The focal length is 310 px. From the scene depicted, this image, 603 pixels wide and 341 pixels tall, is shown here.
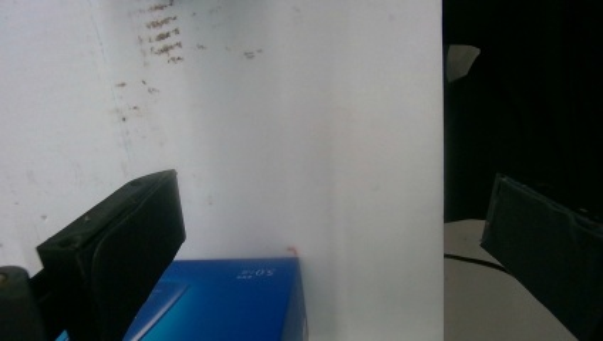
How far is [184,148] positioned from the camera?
0.957 ft

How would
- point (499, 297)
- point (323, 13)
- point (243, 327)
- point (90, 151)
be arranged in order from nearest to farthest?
point (243, 327) → point (323, 13) → point (90, 151) → point (499, 297)

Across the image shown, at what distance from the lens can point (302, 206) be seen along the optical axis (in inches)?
11.54

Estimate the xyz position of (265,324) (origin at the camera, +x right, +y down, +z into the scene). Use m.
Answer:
(-0.024, 0.109, 0.215)

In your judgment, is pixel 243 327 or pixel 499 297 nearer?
pixel 243 327

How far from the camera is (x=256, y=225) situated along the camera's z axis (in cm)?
30.2

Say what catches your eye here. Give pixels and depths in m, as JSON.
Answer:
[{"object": "box", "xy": [235, 299], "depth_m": 0.245}]

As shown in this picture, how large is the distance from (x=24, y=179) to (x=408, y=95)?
38.8 cm

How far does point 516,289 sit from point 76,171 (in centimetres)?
121.1

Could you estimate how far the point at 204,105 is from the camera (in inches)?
11.04

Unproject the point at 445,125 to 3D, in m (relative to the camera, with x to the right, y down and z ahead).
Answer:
(0.184, -0.056, 0.388)

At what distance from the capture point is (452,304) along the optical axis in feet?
3.342

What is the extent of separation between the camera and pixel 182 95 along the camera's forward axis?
0.280 metres

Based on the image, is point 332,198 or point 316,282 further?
point 316,282

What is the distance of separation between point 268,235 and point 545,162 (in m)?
0.314

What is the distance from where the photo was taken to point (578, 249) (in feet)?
0.210

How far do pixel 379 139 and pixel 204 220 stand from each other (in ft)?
0.609

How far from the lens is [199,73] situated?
0.900 feet
